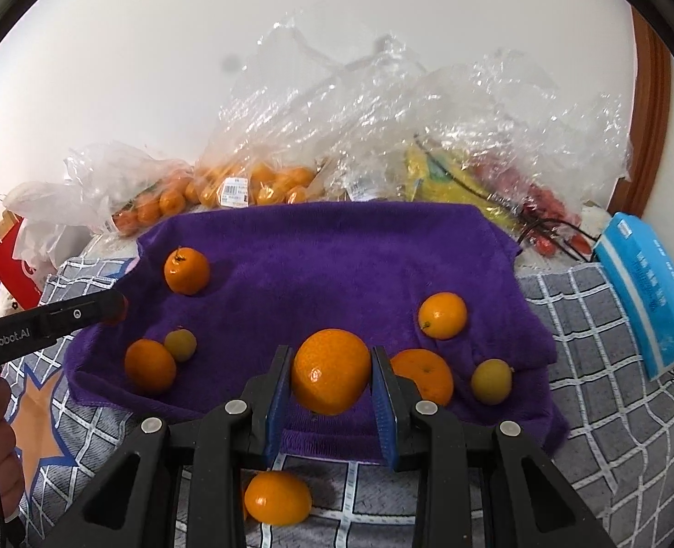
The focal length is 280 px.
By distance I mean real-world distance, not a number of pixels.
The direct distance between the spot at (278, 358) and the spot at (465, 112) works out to 10.6 inches.
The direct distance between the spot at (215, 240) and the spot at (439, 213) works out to 8.9 inches.
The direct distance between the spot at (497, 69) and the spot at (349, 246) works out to 8.2 inches.
